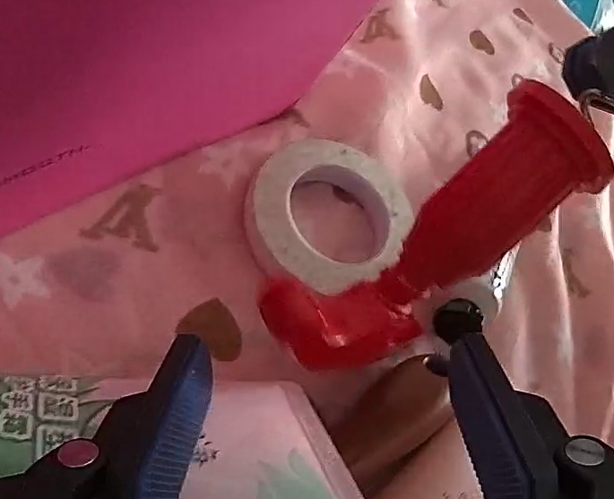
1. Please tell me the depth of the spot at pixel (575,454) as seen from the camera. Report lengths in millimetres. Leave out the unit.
74
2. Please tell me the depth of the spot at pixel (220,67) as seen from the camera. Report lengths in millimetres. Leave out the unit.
137
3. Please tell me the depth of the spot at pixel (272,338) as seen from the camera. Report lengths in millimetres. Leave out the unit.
162
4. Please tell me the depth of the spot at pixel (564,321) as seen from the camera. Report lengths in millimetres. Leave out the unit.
211
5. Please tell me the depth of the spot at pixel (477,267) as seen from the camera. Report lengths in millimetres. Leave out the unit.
133
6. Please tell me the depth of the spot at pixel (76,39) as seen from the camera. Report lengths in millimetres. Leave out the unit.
90
